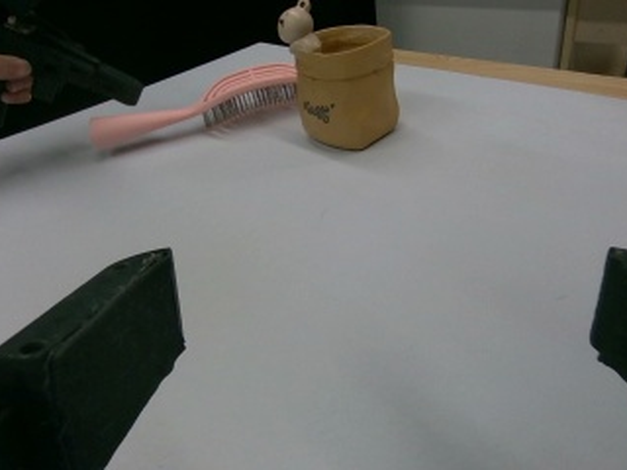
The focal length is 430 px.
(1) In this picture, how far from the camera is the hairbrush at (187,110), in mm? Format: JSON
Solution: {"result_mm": 423}
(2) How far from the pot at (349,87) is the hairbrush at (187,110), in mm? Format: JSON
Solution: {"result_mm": 189}
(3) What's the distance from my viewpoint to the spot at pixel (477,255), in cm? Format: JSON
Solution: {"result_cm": 22.1}
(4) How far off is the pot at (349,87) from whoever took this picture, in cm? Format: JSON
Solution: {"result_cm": 30.7}
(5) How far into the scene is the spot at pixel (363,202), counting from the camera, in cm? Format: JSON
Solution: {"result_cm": 28.2}
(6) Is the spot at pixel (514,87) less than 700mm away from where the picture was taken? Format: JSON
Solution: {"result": true}
